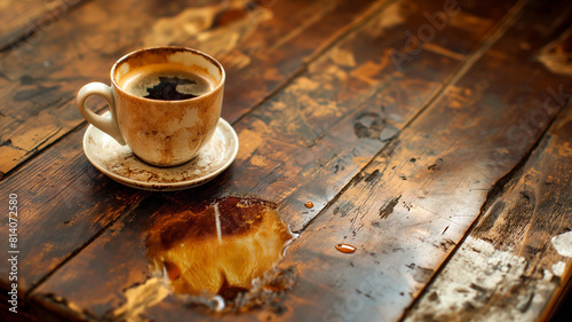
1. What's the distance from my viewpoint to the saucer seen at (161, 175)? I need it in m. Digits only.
0.611
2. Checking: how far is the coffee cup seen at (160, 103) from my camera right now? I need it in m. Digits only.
0.568
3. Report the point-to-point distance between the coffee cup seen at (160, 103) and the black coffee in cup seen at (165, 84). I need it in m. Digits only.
0.059
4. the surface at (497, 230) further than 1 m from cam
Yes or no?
No
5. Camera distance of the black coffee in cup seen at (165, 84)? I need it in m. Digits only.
0.623
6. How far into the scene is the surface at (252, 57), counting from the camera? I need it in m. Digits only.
0.803
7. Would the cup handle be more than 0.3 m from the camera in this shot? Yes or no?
Yes
